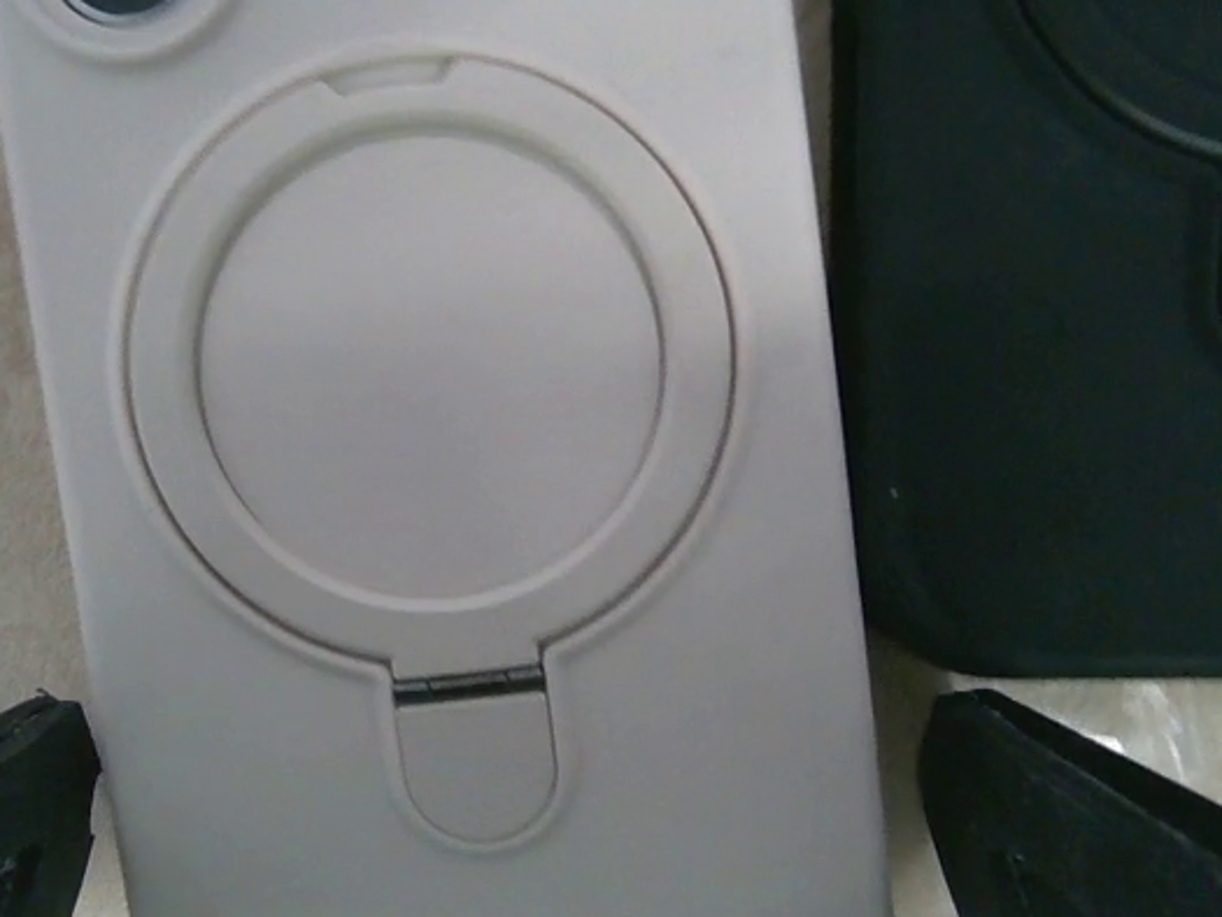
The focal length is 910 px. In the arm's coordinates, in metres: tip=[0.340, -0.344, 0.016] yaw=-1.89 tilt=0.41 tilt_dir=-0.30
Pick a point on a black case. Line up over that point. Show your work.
Black case: at (1036, 26)
Going straight down, the gripper lands at: (506, 746)
Error right in the picture ≈ 0.049 m
Error up in the picture ≈ 0.069 m
Picture right, in the arm's axes = (cos(yaw), sin(yaw)) = (cos(-1.89), sin(-1.89)) = (-0.314, -0.949)
Picture up, in the arm's axes = (-sin(yaw), cos(yaw)) = (0.949, -0.314)
Move = error right * picture right + error up * picture up = 0.049 * (-0.314, -0.949) + 0.069 * (0.949, -0.314) = (0.050, -0.068) m
Goal = tip + move = (0.340, -0.344) + (0.050, -0.068) = (0.390, -0.412) m
Length of the move = sqrt(0.050^2 + (-0.068)^2) = 0.084 m
Lined up before moving (within 0.02 m)? 0.084 >= 0.02, so no
